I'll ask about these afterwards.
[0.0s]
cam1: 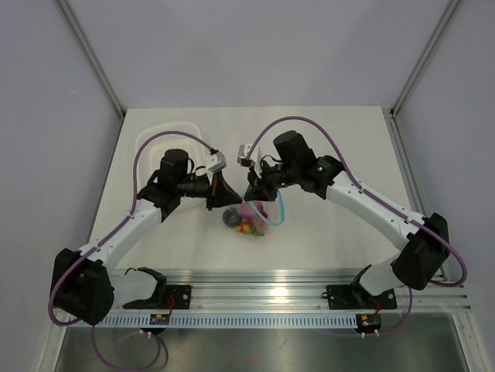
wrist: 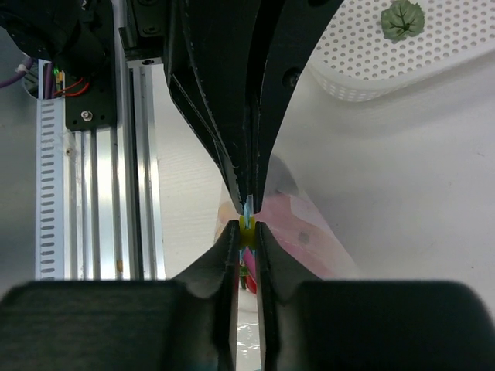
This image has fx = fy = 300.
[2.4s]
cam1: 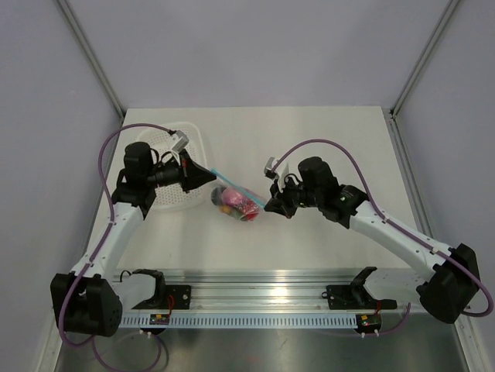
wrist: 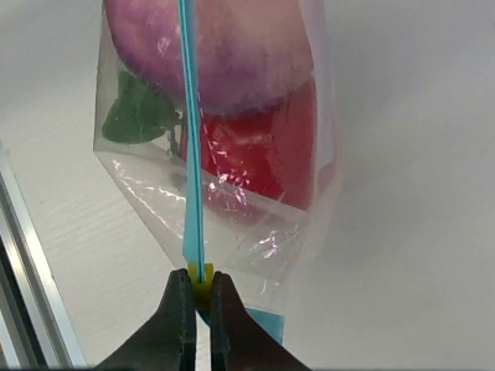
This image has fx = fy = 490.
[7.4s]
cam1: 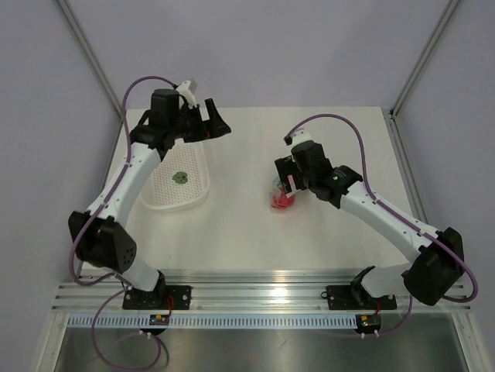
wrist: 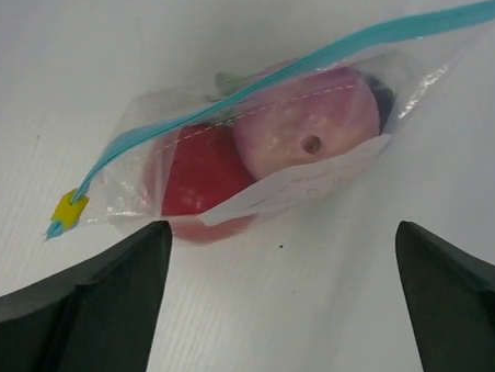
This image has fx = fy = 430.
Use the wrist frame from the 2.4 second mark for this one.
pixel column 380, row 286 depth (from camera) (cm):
31.7
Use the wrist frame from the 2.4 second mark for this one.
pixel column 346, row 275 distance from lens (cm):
31.9
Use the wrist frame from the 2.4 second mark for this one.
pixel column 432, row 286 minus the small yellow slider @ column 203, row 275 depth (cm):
17.9
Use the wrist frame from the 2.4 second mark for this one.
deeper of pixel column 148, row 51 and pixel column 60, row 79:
pixel column 60, row 79
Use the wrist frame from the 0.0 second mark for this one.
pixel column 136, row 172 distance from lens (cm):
39.6
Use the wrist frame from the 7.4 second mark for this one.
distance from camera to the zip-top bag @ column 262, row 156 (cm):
21.9
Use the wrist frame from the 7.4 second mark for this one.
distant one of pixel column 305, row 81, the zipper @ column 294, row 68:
pixel column 305, row 81
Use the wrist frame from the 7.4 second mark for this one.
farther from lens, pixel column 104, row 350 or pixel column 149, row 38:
pixel column 149, row 38
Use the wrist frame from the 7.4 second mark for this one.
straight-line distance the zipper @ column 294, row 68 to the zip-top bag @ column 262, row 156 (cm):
6.3
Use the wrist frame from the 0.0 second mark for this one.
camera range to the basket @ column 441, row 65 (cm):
36.4
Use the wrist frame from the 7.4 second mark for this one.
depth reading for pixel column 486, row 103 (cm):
33.2
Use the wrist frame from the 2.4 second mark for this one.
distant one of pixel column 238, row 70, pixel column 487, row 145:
pixel column 487, row 145
